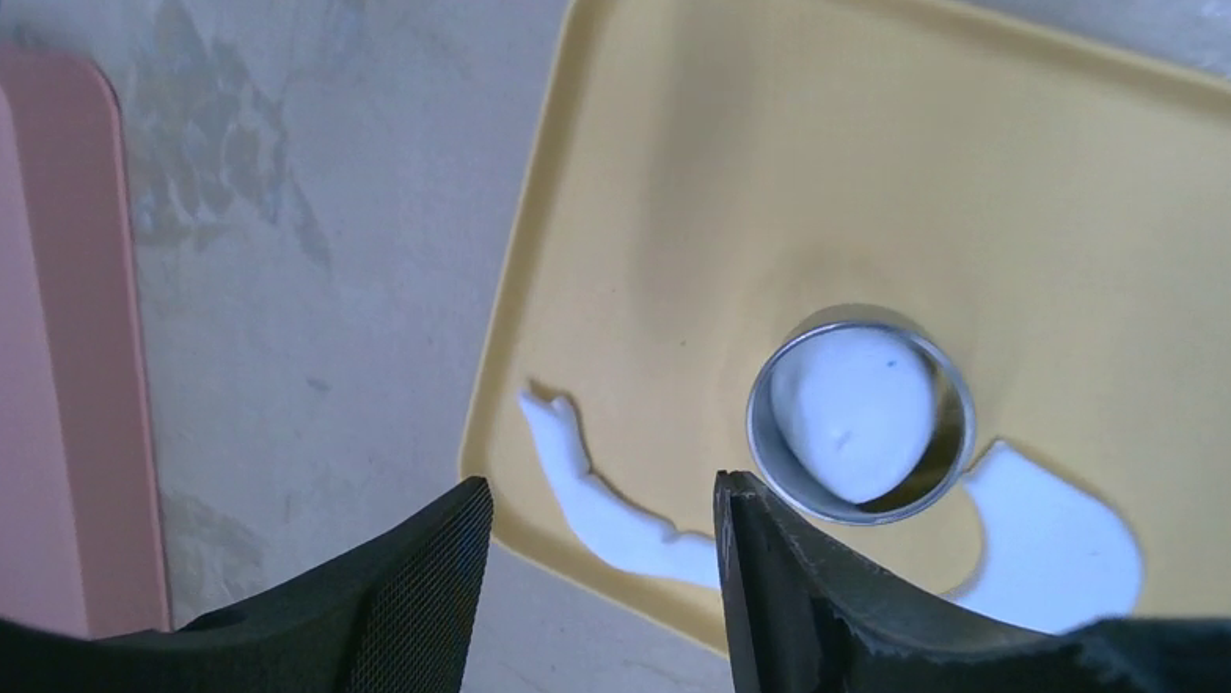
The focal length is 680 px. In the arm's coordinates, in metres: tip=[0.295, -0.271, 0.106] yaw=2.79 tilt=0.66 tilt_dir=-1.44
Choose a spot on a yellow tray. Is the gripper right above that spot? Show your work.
Yellow tray: pixel (818, 148)
Spot straight below the gripper: (709, 378)
Offset right in the image ~ 0.030 m
Offset up in the image ~ 0.074 m
Image right, in the arm's axes = (cos(yaw), sin(yaw)) = (cos(2.79), sin(2.79)) = (-0.939, 0.344)
Image up, in the arm's axes = (-sin(yaw), cos(yaw)) = (-0.344, -0.939)
Move = offset right * image right + offset up * image up = 0.030 * (-0.939, 0.344) + 0.074 * (-0.344, -0.939) = (-0.054, -0.059) m
Goal = tip + move = (0.295, -0.271) + (-0.054, -0.059) = (0.241, -0.330) m
Distance to move = sqrt((-0.054)**2 + (-0.059)**2) = 0.080 m
Lined up (within 0.02 m)? 0.080 >= 0.02, so no
